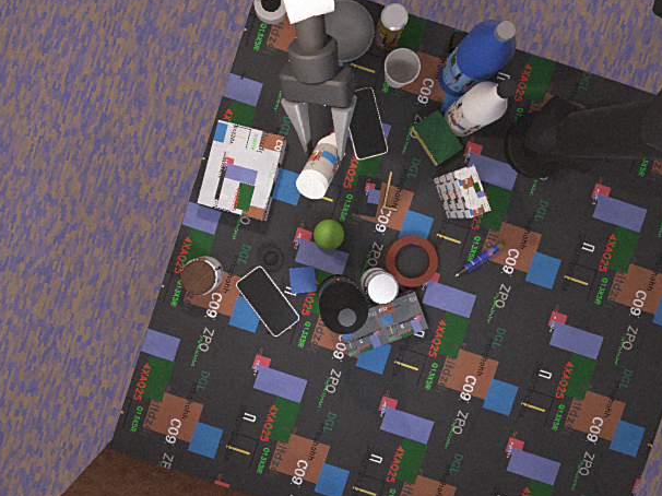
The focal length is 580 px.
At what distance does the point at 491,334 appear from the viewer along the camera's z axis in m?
1.308

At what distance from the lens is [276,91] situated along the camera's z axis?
1.266 meters

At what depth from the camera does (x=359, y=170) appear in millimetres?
1281

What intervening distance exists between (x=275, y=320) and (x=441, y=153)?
0.509 meters

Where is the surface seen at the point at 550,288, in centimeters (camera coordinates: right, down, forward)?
(48.2, 9.0, 130.9)

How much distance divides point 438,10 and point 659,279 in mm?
1162

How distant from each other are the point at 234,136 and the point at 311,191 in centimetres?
30.1

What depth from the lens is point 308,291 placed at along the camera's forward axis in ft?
4.201

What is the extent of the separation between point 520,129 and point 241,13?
1142mm

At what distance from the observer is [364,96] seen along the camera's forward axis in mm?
1266

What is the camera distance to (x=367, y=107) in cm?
126.7

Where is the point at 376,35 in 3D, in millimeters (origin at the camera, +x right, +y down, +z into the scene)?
(96, -450, 1230)

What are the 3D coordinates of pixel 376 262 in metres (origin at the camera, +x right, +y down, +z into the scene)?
(0.100, 0.032, 1.291)

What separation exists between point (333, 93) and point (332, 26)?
0.480 meters

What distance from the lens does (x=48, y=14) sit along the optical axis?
1939mm

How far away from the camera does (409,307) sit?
49.36 inches

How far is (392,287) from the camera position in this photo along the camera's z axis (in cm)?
117.2
